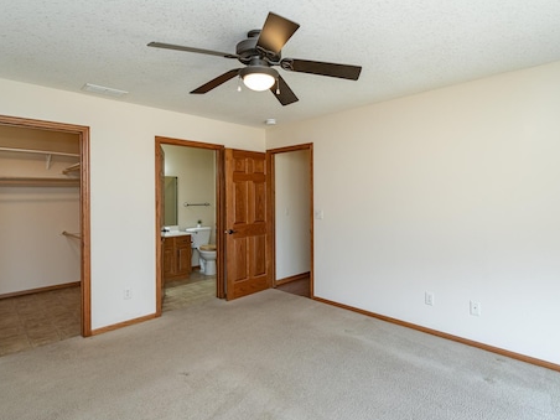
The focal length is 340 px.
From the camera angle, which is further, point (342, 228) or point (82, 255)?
point (342, 228)

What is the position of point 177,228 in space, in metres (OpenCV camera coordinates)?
(-1.83, 0.32, 6.20)

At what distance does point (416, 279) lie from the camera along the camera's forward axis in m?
3.45

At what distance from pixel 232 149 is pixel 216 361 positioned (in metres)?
2.68

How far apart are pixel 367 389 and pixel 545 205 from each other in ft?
6.59

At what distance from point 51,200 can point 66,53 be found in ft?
11.2

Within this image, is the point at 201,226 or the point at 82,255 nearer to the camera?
the point at 82,255

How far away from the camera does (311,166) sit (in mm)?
4454

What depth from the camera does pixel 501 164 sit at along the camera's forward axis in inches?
111

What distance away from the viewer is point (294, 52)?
239 cm

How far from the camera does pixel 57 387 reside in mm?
2581

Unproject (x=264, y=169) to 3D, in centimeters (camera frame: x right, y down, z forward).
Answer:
(-22, -62, 504)

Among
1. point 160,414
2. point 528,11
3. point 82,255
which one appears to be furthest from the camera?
point 82,255

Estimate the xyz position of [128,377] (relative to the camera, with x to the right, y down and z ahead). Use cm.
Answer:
(-116, 128, 269)

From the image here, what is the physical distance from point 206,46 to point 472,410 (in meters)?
2.98

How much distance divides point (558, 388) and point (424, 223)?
5.23 ft

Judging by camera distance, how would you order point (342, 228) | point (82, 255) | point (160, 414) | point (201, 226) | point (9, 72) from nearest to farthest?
point (160, 414)
point (9, 72)
point (82, 255)
point (342, 228)
point (201, 226)

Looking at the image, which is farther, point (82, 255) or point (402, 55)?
point (82, 255)

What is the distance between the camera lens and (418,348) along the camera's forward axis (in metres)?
3.05

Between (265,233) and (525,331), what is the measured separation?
328 cm

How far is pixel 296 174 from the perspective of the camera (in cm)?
561

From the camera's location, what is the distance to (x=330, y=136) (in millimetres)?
4215

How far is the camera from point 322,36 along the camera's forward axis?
2139mm
